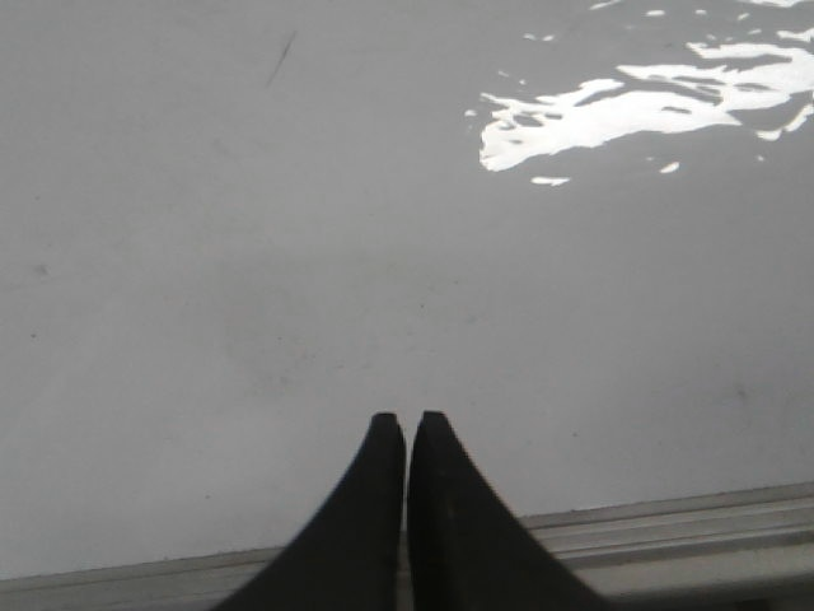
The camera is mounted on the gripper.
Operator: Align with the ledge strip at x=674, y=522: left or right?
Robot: right
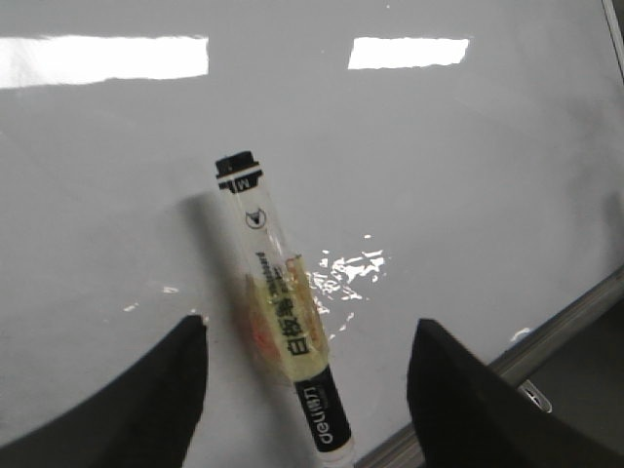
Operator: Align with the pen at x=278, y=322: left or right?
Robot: left
